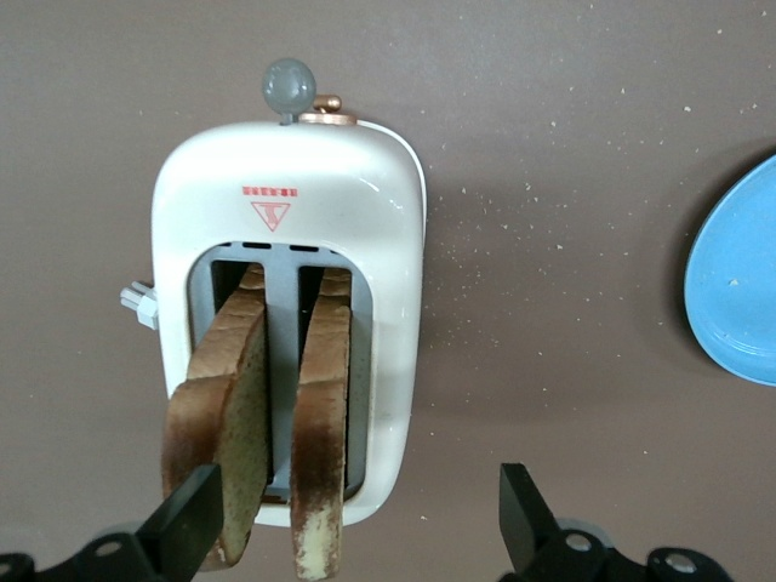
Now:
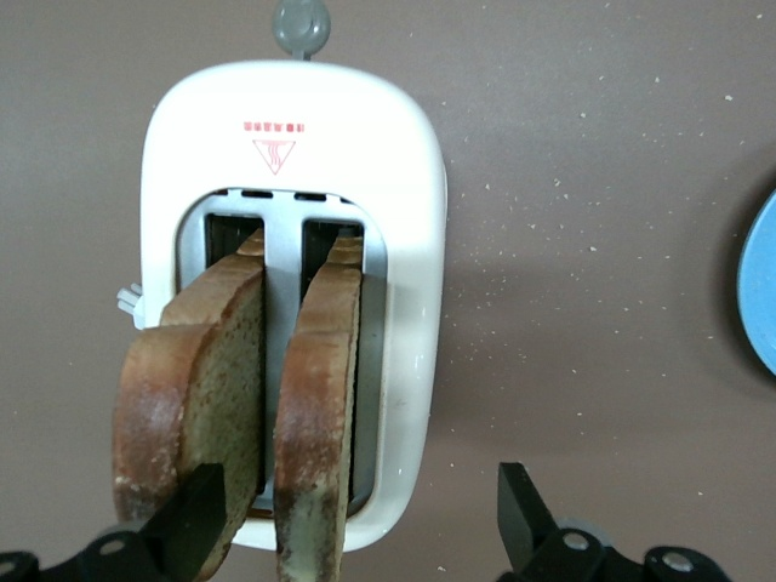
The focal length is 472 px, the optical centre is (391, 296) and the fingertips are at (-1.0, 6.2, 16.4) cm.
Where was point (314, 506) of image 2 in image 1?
[322, 522]
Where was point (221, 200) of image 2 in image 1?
[225, 250]
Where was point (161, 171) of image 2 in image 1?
[171, 227]
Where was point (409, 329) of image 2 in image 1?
[392, 355]
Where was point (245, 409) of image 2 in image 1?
[256, 424]
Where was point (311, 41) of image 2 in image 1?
[298, 104]
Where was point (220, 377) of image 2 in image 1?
[238, 413]
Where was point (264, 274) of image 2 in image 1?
[266, 311]
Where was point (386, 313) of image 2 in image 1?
[372, 343]
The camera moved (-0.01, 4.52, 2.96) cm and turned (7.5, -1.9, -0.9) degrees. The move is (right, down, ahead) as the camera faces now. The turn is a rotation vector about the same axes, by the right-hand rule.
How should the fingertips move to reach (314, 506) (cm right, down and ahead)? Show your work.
Same point in image 1: (322, 522)
Lens distortion: small
With the camera's turn undone = (322, 522) rotated by (-7.5, 1.9, 0.9) degrees = (329, 601)
Parallax in y = 601 − 506 = 95 px
Pixels from centre = 601 − 296 = 305 px
Depth = (focal length × move down − pixels from centre × move ahead) / parallax = (472 × 4.52 − 305 × 2.96) / 95 = (2133.44 − 902.8) / 95 = 1230.64 / 95 = 13.0 cm
Right of the camera = (x − centre x) × depth / focal length = (314 − 391) × 13.0 / 472 = -2.1 cm
Down from the camera = (y − centre y) × depth / focal length = (506 − 296) × 13.0 / 472 = 5.8 cm
Offset = (right, down, depth) − fingertips = (-2.1, 5.8, 13.0) − (-1.0, 6.2, 16.4) = (-1.1, -0.4, -3.4) cm
Between the fingers? maybe
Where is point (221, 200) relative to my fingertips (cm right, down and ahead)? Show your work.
Same point in image 1: (225, 250)
Lens distortion: small
With the camera's turn undone = (225, 250) rotated by (-7.5, 1.9, 0.9) degrees = (243, 310)
Parallax in y = 310 − 200 = 110 px
Pixels from centre = 310 − 296 = 14 px
Depth = (focal length × move down − pixels from centre × move ahead) / parallax = (472 × 4.52 − 14 × 2.96) / 110 = (2133.44 − 41.44) / 110 = 2092 / 110 = 19.0 cm
Right of the camera = (x − centre x) × depth / focal length = (221 − 391) × 19.0 / 472 = -6.8 cm
Down from the camera = (y − centre y) × depth / focal length = (200 − 296) × 19.0 / 472 = -3.9 cm
Offset = (right, down, depth) − fingertips = (-6.8, -3.9, 19.0) − (-1.0, 6.2, 16.4) = (-5.8, -10.1, 2.6) cm
Between the fingers? no
